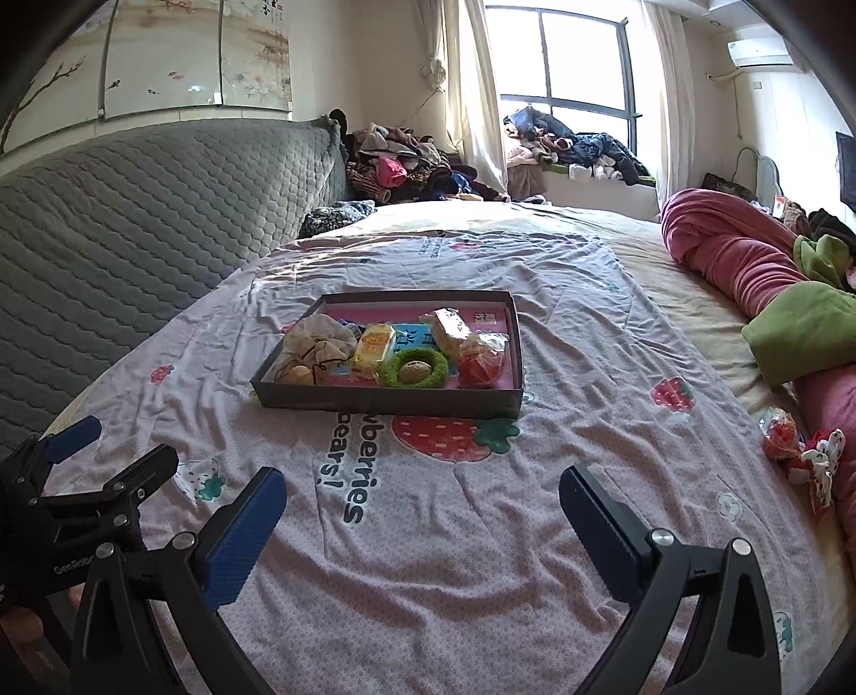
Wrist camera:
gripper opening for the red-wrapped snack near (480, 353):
4.6 centimeters
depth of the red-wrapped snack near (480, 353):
31.3 centimeters
